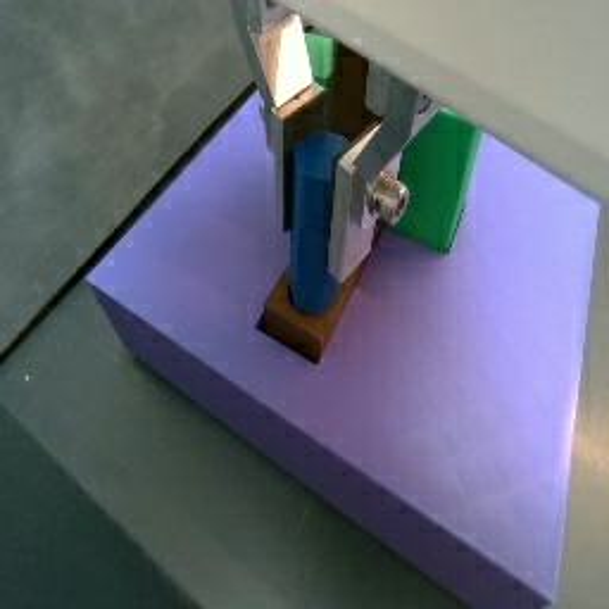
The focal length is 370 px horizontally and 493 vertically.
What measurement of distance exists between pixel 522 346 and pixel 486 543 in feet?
0.224

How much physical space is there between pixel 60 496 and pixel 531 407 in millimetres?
234

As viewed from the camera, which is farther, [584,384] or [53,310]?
[53,310]

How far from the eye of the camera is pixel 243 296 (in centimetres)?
18.8

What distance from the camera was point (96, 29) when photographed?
305mm

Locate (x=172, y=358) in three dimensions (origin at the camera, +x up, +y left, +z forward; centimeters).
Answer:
(-2.0, 6.5, 19.5)

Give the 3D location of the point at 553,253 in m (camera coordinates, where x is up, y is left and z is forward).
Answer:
(0.020, -0.128, 0.185)

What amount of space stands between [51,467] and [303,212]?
0.186 metres

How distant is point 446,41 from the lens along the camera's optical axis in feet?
0.208

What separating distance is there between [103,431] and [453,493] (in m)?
0.190

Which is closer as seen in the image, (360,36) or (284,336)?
(360,36)

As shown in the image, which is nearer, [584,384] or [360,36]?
[360,36]

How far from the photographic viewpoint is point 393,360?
0.534 feet

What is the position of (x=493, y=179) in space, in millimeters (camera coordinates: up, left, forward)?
(56, -114, 216)

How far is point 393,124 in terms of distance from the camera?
0.339ft

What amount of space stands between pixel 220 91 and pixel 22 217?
0.196 m

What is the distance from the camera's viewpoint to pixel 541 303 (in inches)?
6.72

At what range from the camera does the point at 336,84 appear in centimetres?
17.6

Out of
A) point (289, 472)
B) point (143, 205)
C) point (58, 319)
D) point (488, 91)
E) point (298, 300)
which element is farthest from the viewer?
point (143, 205)

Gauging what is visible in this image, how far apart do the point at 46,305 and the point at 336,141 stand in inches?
9.38

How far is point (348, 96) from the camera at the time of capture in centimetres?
17.5

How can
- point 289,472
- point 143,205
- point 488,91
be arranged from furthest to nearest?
point 143,205, point 289,472, point 488,91

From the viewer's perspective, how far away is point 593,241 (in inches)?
7.34
